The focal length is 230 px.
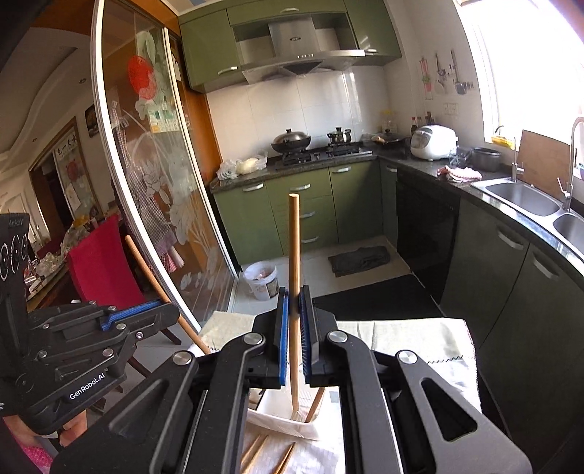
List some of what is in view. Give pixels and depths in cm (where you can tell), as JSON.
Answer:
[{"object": "red chair", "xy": [99, 262], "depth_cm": 72.2}, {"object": "holder", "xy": [277, 423]}, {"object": "lighter chopstick", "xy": [294, 248], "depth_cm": 11.5}]

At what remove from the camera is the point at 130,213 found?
67.5cm

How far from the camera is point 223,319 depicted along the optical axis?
51.7cm

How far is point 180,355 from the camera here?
0.065m

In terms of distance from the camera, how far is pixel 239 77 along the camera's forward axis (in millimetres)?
1438

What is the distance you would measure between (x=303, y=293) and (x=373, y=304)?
53.58 inches

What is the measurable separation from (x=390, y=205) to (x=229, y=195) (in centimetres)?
118.2

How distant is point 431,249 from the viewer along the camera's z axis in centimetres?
106.7

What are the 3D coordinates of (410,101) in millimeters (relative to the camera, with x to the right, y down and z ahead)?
(1020, -1183, 1441)

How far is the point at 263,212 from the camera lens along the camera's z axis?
1.664 m

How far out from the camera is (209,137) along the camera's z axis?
5.667ft

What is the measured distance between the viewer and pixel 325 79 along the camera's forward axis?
1.645 metres

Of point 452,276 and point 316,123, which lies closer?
point 452,276

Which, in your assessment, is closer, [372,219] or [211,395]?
[211,395]

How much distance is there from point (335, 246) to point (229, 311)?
1005 millimetres

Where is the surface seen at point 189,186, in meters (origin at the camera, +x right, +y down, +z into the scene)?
(-0.627, -0.339, 1.282)

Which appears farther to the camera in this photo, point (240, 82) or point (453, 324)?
point (240, 82)

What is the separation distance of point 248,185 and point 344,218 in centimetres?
77.2
